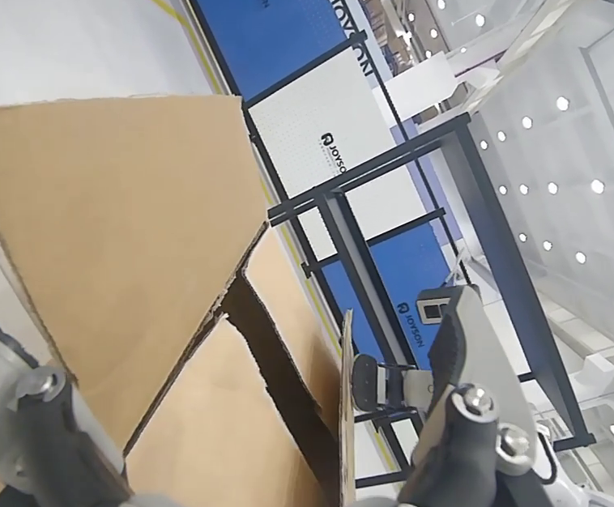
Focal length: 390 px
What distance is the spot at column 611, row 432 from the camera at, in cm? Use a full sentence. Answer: Along the camera's viewing axis, the spot at column 611, row 432 is 522.9 cm out.
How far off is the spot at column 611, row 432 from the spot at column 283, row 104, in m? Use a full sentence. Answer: The real-world distance between the spot at column 283, row 104 and the spot at column 611, row 432 is approximately 5.931 m.
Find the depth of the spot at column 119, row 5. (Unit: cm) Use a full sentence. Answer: The distance between the lens and the spot at column 119, row 5 is 208.0 cm.
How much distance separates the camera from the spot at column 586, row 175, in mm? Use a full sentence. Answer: In camera coordinates, the spot at column 586, row 175 has a depth of 5570 mm.
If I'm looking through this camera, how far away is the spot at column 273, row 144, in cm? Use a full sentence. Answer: The spot at column 273, row 144 lies at roughly 316.6 cm from the camera.
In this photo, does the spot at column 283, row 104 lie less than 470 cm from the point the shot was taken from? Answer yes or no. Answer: yes
